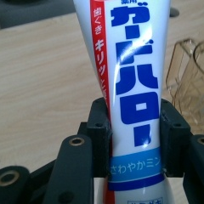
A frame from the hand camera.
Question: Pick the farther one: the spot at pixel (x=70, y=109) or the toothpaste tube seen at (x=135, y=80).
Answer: I'd go with the spot at pixel (x=70, y=109).

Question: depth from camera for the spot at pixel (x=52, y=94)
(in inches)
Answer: I'd say 11.3 in.

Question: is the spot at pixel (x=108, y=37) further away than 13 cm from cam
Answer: No

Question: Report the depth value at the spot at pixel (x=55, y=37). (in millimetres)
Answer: Estimated at 373 mm.

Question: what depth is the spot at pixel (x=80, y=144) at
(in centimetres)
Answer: Depth: 6.9 cm.

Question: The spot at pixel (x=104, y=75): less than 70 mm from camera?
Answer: No

